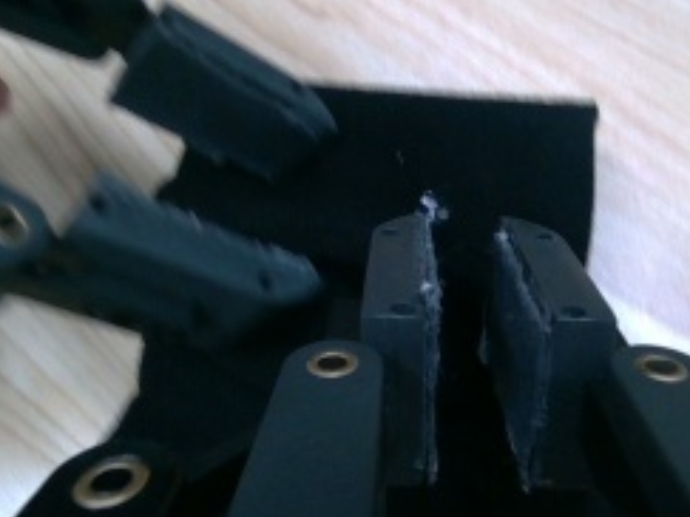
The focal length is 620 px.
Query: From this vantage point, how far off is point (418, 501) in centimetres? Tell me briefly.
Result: Looks like 9 centimetres.
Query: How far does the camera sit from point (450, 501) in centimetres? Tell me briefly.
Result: About 9 centimetres from the camera.
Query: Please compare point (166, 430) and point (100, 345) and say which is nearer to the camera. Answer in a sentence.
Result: Point (166, 430) is closer to the camera.
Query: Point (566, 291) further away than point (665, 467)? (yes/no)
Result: Yes
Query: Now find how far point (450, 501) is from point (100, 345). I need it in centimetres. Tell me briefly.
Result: ~8 centimetres
